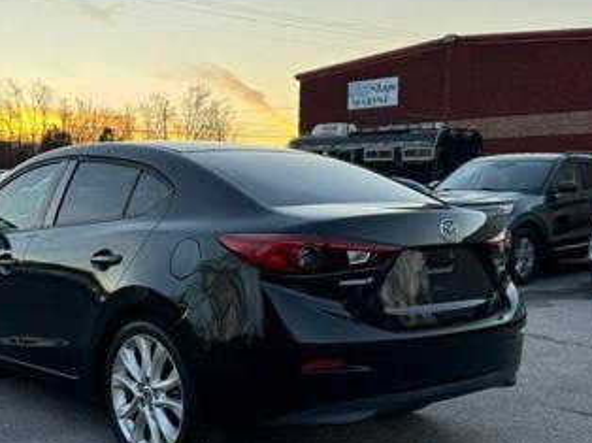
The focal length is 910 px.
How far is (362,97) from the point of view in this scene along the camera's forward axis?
43.1 m

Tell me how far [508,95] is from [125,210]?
112 ft

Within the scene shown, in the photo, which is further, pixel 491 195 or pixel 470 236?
pixel 491 195

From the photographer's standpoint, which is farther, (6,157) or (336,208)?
(6,157)

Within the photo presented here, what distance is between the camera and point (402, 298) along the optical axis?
4.23 meters

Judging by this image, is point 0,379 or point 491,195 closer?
point 0,379

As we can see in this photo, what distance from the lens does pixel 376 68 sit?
140ft

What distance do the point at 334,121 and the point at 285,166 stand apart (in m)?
39.8

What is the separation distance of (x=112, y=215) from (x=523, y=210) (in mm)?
8734

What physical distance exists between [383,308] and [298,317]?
0.42 meters

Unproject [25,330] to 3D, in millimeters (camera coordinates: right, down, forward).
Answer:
(-1595, 640, 5243)

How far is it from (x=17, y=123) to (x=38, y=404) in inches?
2911

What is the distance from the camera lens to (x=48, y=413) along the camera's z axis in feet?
17.6

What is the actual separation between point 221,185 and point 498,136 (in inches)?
1356

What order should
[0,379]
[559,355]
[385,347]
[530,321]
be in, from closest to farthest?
[385,347] → [0,379] → [559,355] → [530,321]

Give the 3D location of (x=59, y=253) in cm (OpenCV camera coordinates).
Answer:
(-132, 17, 501)

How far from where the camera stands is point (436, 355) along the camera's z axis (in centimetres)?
428

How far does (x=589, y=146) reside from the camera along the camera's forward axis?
35.6 metres

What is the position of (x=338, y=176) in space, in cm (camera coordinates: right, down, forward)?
(23, -24, 511)

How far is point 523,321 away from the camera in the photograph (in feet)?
16.2

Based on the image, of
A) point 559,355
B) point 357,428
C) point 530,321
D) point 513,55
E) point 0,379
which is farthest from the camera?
point 513,55

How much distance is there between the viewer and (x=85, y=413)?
540cm

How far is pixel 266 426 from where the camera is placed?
13.3 feet
